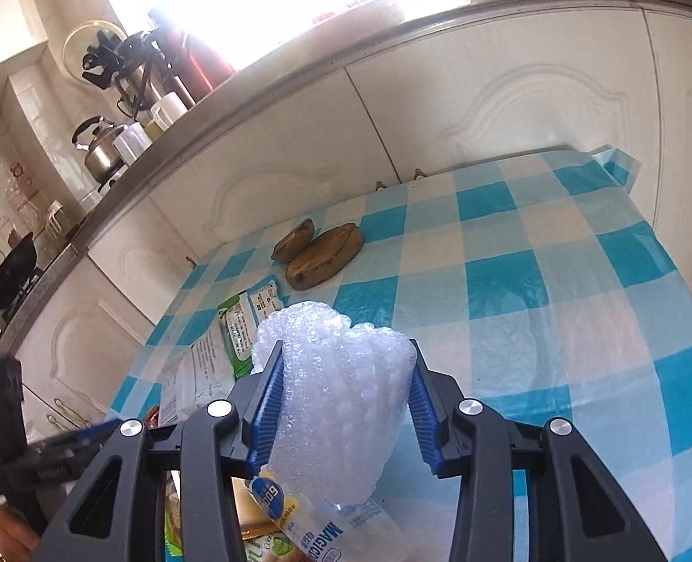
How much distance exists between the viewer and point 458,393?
0.278 ft

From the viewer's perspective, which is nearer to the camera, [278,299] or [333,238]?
[278,299]

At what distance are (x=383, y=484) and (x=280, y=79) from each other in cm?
37.4

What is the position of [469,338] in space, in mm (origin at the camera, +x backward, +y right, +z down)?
(-180, 76, 36)

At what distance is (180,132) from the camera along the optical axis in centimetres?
34.4

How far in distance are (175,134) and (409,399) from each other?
1.409 feet

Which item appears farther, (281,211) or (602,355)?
(281,211)

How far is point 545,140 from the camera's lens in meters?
0.288

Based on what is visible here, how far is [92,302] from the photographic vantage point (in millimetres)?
645

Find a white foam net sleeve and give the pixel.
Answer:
[343,391]

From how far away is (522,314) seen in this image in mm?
172

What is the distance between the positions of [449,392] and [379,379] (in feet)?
0.085

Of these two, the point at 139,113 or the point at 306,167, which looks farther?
the point at 139,113

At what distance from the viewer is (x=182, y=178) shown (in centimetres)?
42.5

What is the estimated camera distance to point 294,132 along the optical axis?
35.1 centimetres

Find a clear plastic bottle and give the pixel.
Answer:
(333, 532)

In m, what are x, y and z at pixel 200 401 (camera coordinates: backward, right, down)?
(-0.213, -0.115, 0.096)

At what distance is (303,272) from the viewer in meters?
0.292

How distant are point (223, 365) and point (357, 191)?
27.2cm
